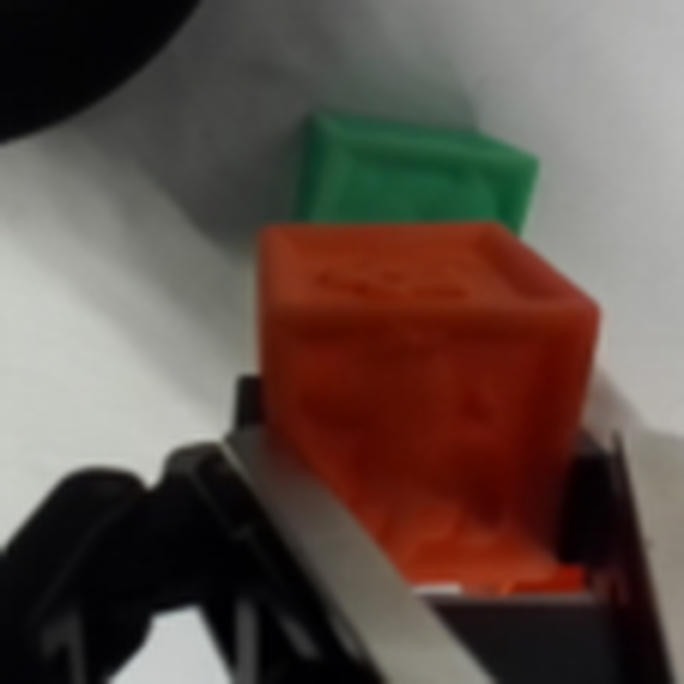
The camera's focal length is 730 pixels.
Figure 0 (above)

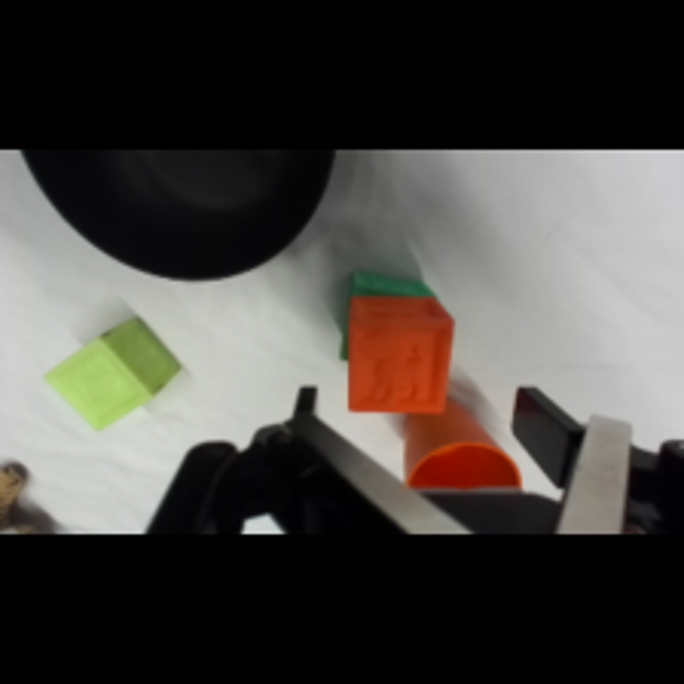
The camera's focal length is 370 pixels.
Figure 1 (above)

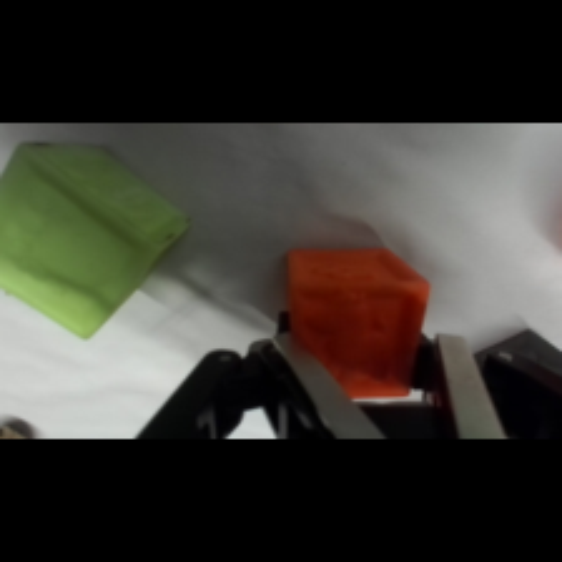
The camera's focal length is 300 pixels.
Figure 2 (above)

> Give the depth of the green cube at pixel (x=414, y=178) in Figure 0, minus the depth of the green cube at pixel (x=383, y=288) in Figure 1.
-4.3 centimetres.
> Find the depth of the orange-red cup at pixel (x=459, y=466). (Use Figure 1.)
Roughly 29.8 centimetres.
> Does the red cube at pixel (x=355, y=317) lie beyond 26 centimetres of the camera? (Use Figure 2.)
No.
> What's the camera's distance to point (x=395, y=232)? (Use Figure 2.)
Roughly 16.1 centimetres.
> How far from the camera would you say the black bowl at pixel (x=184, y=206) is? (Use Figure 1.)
Roughly 26.5 centimetres.
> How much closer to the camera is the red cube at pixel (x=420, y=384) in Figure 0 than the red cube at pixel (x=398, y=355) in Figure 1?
6.7 centimetres.
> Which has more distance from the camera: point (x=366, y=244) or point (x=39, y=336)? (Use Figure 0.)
Point (x=39, y=336).
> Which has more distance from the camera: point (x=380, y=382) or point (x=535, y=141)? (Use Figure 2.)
Point (x=535, y=141).
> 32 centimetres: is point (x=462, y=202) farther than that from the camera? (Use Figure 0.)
No.
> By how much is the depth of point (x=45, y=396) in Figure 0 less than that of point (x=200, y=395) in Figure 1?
6.6 centimetres.
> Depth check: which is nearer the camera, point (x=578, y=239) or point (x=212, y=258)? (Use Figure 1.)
Point (x=212, y=258).
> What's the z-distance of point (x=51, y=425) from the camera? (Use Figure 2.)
Roughly 21.0 centimetres.
